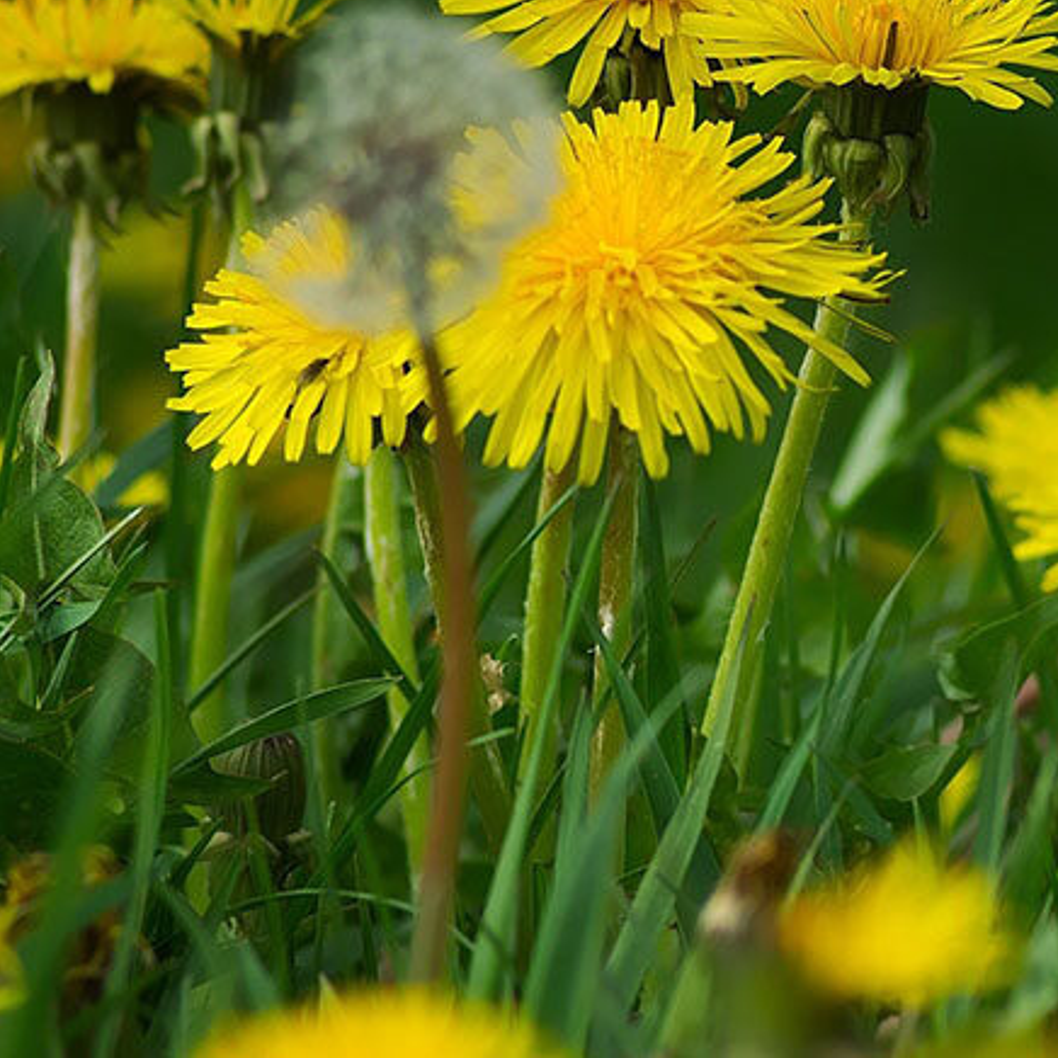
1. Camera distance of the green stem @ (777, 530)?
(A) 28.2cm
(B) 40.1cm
(B)
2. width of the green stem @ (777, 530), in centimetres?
0.3cm
